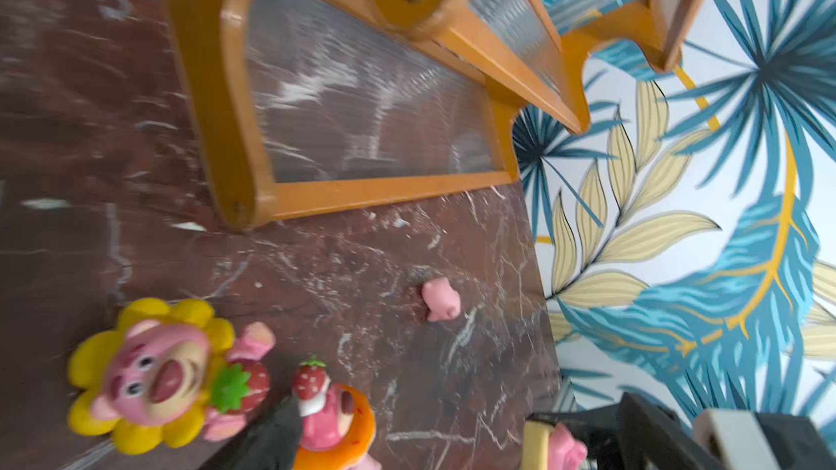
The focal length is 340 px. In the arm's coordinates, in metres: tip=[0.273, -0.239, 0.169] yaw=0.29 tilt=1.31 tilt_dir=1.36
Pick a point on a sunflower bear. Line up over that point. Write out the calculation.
Sunflower bear: at (173, 380)
Where the gripper would land: (223, 417)
Error right in the image ≈ -0.022 m
Error up in the image ≈ 0.012 m
Image right, in the arm's axes = (cos(yaw), sin(yaw)) = (cos(0.29), sin(0.29)) = (0.958, 0.286)
Image up, in the arm's axes = (-sin(yaw), cos(yaw)) = (-0.286, 0.958)
Move = error right · image right + error up · image up = -0.022 · (0.958, 0.286) + 0.012 · (-0.286, 0.958) = (-0.025, 0.005) m
New position = tip + move = (0.273, -0.239) + (-0.025, 0.005) = (0.248, -0.234) m
Length of the move = √((-0.025)² + 0.005²) = 0.025 m
Lined up to begin with (within 0.02 m)? 0.025 ≥ 0.02, so no
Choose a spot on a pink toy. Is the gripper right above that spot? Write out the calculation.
Pink toy: at (443, 301)
Where the gripper would land: (223, 417)
Error right in the image ≈ 0.186 m
Error up in the image ≈ 0.101 m
Image right, in the arm's axes = (cos(yaw), sin(yaw)) = (cos(0.29), sin(0.29)) = (0.958, 0.286)
Image up, in the arm's axes = (-sin(yaw), cos(yaw)) = (-0.286, 0.958)
Move = error right · image right + error up · image up = 0.186 · (0.958, 0.286) + 0.101 · (-0.286, 0.958) = (0.149, 0.150) m
New position = tip + move = (0.273, -0.239) + (0.149, 0.150) = (0.422, -0.089) m
Length of the move = √(0.149² + 0.150²) = 0.211 m
Lined up (within 0.02 m)? 0.211 ≥ 0.02, so no
